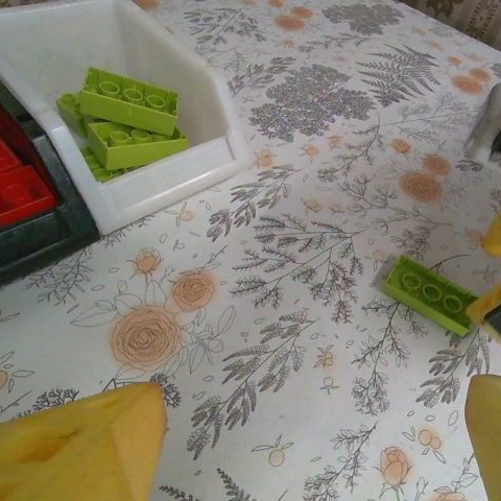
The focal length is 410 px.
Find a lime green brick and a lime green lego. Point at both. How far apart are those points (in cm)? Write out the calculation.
Lime green brick: pixel (121, 146), depth ≈ 28.7 cm
Lime green lego: pixel (427, 292), depth ≈ 29.1 cm
Offset across the image ≈ 24.1 cm
Depth offset = 29.1 − 28.7 = 0.4 cm
Straight-line distance = √(offset across the image² + depth offset²) = √(24.1² + 0.4²) = 24.1 cm
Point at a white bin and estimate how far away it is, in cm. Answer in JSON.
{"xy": [40, 47], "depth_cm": 30.8}
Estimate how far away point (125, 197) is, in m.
0.254
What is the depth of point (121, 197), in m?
0.252
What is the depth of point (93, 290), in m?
0.256
